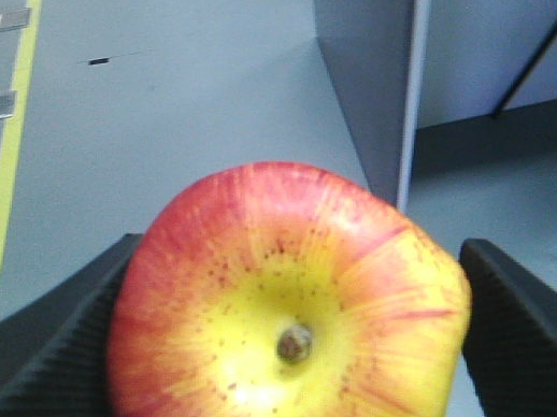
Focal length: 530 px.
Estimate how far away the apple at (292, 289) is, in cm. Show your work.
Physical size ≈ 6.7 cm
Edges: (120, 289), (469, 289)
Size in pixels = 469 - 120 = 349 px
Depth = focal length × physical size / size in pixels = 530 × 6.7 / 349 = 10.2 cm
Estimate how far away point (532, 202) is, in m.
1.33
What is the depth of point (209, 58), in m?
1.75
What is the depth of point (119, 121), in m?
1.61
